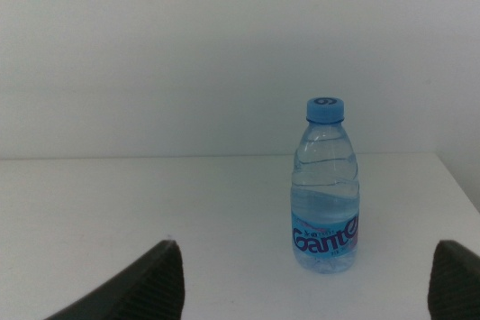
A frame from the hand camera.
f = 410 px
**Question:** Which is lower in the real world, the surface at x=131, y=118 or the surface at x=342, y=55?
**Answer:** The surface at x=131, y=118

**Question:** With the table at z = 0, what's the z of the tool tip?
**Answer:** 0.180 meters

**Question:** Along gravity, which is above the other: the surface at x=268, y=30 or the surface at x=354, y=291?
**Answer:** The surface at x=268, y=30

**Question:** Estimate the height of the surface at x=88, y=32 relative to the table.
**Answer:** 0.195 meters

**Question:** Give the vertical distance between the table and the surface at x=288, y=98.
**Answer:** 0.096 meters

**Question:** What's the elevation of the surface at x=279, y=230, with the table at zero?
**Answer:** 0.000 meters

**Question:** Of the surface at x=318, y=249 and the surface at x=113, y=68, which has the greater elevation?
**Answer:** The surface at x=113, y=68

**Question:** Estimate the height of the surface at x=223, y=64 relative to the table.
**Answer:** 0.148 meters

